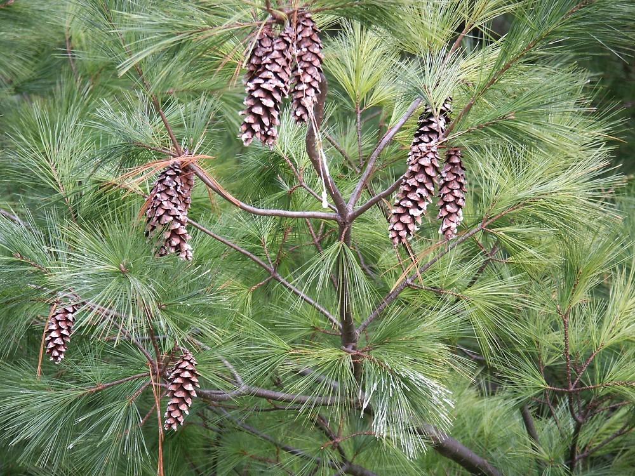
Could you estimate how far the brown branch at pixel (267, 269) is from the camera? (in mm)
That's 1452 mm.
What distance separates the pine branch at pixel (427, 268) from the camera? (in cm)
Close to 137.3 cm.
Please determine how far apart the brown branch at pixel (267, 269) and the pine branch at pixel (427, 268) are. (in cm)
21.1 cm or so.
